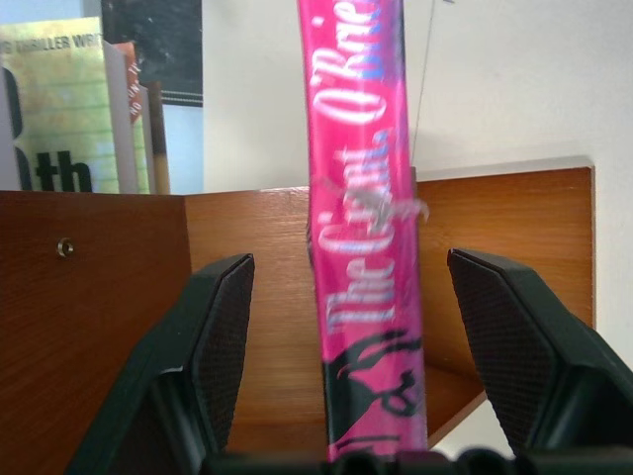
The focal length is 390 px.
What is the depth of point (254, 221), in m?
0.256
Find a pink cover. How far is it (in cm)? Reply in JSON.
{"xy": [363, 207], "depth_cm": 9.2}
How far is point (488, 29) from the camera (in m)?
0.272
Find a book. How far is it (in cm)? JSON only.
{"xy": [53, 59], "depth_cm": 19.2}
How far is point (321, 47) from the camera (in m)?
0.092
